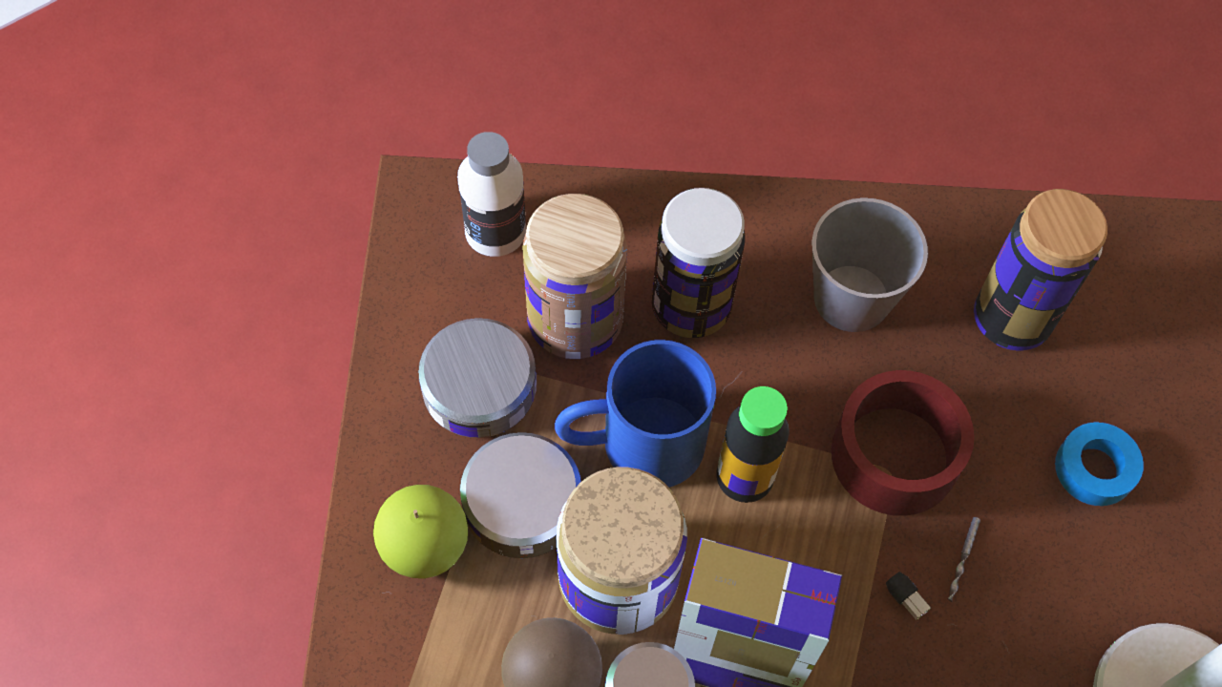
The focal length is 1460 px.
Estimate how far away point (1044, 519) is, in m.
1.057
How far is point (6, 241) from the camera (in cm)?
196.9
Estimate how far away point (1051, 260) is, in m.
0.999
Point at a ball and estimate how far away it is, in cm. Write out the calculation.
Location: (552, 656)
Edge pixels: (504, 652), (599, 652)
Size in pixels = 599 - 504 = 95 px
Actual size: about 6.1 cm
Distance from the camera = focal length * actual size / size in pixels = 1460 * 6.1 / 95 = 93.7 cm
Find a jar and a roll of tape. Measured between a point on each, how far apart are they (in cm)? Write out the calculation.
Jar: at (621, 550), depth: about 92.1 cm
Roll of tape: at (920, 404), depth: about 107.5 cm
Difference across the image: about 23.7 cm
Depth difference = 107.5 - 92.1 = 15.4 cm
Straight-line distance = sqrt(difference across the image^2 + depth difference^2) = sqrt(23.7^2 + 15.4^2) = 28.3 cm
